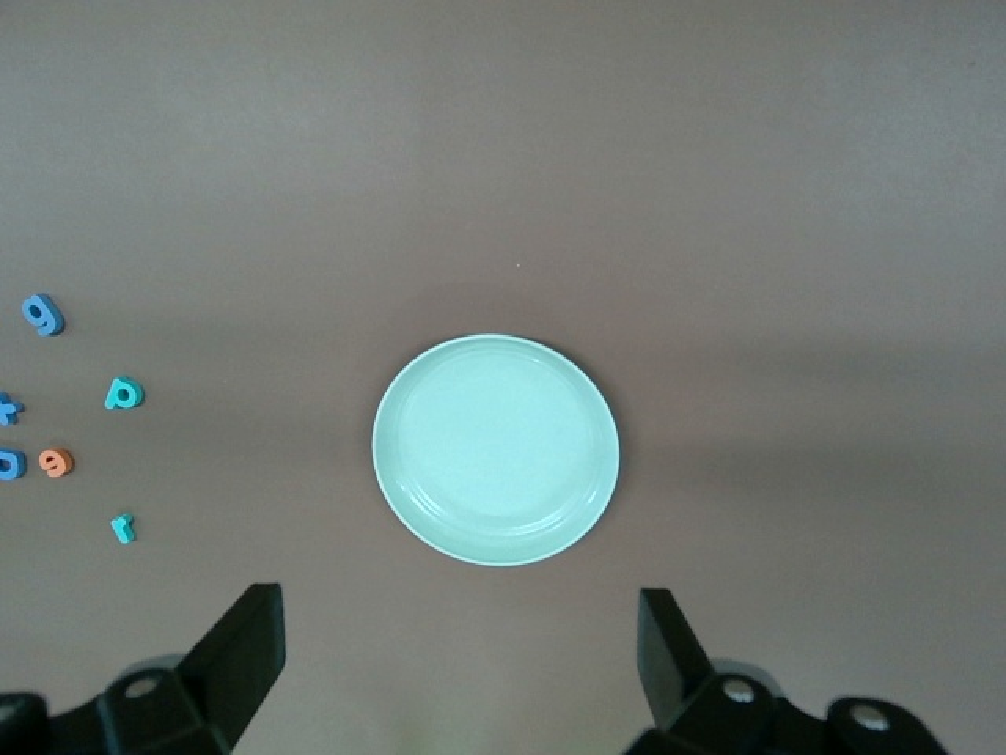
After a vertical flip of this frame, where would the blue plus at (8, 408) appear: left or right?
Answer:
Left
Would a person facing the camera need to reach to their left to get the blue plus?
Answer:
No
